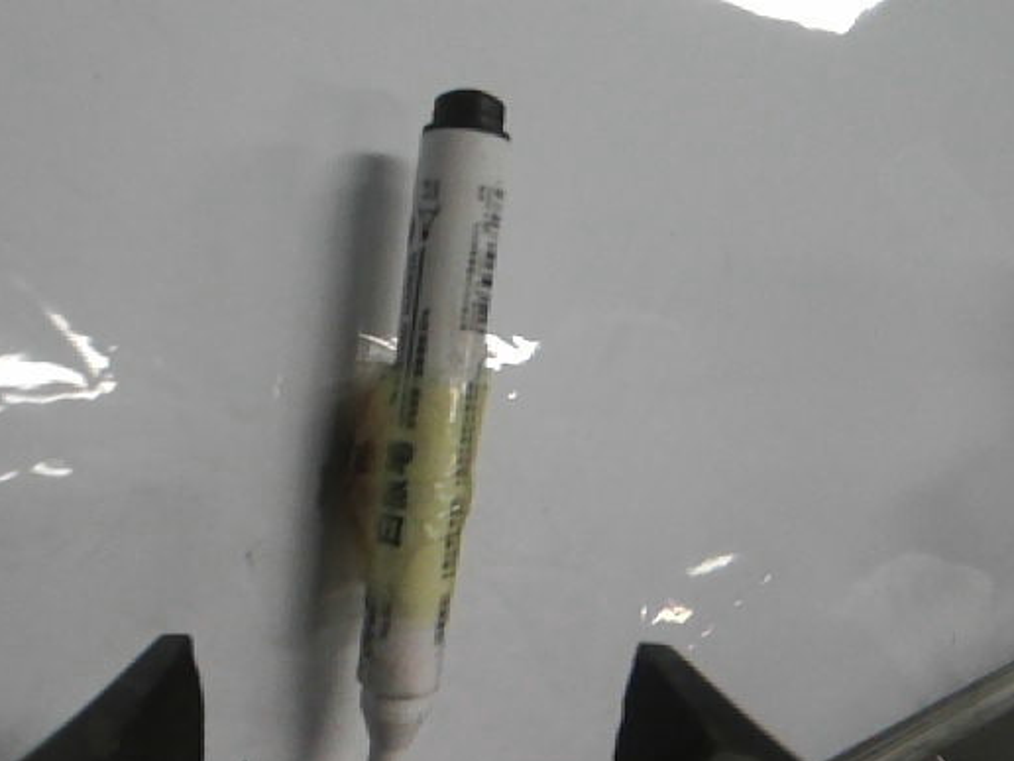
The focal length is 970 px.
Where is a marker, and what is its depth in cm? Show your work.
Location: (421, 427)
Edges: (360, 445), (473, 462)
Size in the image = √((473 - 360)² + (462 - 445)²) = 114 px
True size ≈ 2.1 cm
Distance from the camera = focal length × true size / size in the image = 970 × 2.1 / 114 = 17.9 cm
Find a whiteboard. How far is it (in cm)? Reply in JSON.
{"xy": [97, 234], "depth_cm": 15.0}
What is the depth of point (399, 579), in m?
0.175
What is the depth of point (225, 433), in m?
0.167
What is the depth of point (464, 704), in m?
0.206
